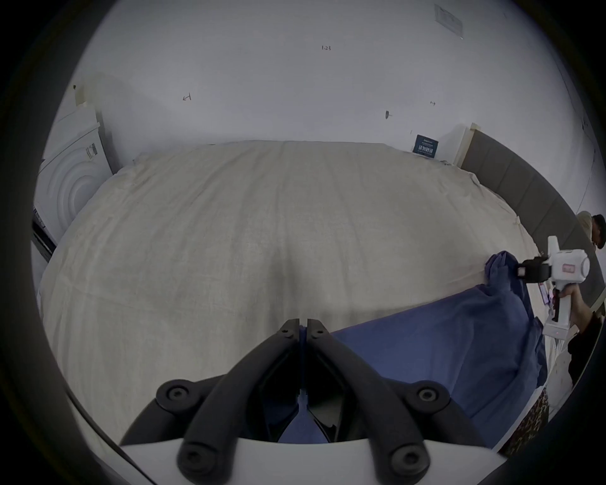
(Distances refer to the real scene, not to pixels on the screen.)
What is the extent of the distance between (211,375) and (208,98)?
38.38 inches

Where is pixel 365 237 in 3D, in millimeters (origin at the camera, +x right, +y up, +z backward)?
(108, 10, -302)

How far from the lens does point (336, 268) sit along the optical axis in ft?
0.836

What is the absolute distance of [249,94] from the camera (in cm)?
59.1

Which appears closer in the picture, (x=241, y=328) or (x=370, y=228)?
(x=241, y=328)

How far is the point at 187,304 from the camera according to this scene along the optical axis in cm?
19.8

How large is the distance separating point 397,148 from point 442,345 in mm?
982

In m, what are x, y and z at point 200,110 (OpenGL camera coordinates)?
(-0.485, 0.630, -0.599)

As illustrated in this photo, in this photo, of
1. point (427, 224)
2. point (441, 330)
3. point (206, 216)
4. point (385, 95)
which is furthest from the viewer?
point (385, 95)

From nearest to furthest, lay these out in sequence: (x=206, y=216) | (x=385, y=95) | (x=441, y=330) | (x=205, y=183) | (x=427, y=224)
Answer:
(x=441, y=330) < (x=206, y=216) < (x=427, y=224) < (x=205, y=183) < (x=385, y=95)

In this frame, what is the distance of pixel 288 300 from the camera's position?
218 millimetres

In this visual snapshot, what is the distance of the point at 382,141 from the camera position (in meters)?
0.791

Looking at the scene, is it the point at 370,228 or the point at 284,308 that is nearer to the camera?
the point at 284,308

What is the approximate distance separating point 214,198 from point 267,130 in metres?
0.573

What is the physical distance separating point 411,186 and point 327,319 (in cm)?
48.3

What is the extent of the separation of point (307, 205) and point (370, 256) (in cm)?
15.8

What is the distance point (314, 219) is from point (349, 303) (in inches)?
6.47

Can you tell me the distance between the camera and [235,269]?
24.1 cm

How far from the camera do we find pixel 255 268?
0.245m

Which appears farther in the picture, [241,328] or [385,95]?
[385,95]

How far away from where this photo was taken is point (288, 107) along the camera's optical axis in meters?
0.659

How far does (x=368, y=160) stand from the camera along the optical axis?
0.581 meters

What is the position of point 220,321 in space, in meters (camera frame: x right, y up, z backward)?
(-0.102, -0.096, -0.190)
